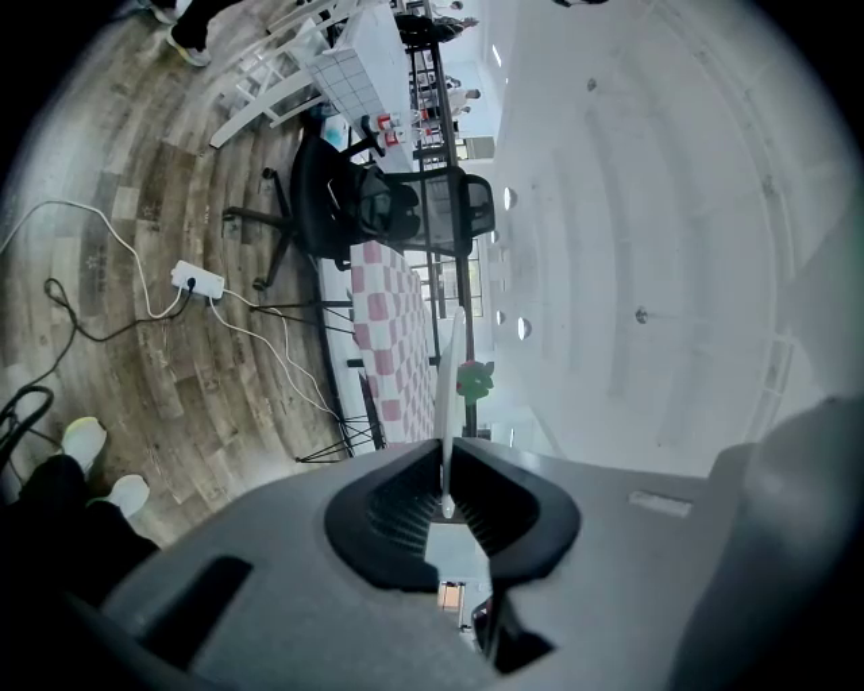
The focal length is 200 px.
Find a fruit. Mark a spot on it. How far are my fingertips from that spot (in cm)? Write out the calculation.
Where the fingertips would meet: pixel (449, 436), depth ≈ 11.0 cm
Fruit: pixel (471, 379), depth ≈ 17.5 cm
Forward = object depth − fingertip depth = 17.5 − 11.0 = 6.5 cm
Right of the fingertips ≈ 2.4 cm
Down from the fingertips ≈ -2.1 cm
Straight-line distance = √(forward² + right² + down²) = √(6.5² + 2.4² + (-2.1)²) = 7.2 cm
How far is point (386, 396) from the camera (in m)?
0.721
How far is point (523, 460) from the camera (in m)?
0.076
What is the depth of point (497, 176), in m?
4.889
